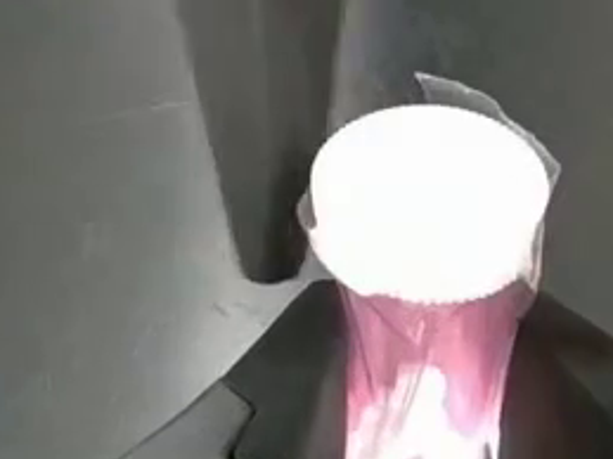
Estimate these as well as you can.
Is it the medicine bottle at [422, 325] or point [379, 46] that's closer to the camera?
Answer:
The medicine bottle at [422, 325]
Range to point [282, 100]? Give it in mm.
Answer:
Approx. 87mm
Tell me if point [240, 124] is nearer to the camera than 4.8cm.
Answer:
No
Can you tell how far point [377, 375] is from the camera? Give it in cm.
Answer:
Approx. 9.0cm
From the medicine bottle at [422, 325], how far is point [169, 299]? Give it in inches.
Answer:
Approx. 7.7in
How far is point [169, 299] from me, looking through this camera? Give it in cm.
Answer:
Approx. 26.8cm
